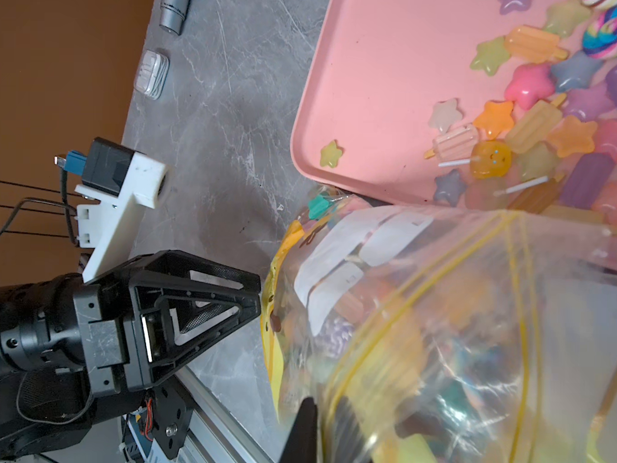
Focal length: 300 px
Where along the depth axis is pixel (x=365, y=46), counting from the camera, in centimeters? 25.0cm, roughly.
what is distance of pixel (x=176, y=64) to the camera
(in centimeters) The camera is 44.8cm from pixel (x=176, y=64).
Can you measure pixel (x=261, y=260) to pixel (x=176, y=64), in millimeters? roughly 319mm
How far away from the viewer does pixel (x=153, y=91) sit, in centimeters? 46.2cm or so.
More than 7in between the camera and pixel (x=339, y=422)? No.
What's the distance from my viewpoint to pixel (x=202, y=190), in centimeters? Roughly 37.3cm from the viewpoint.
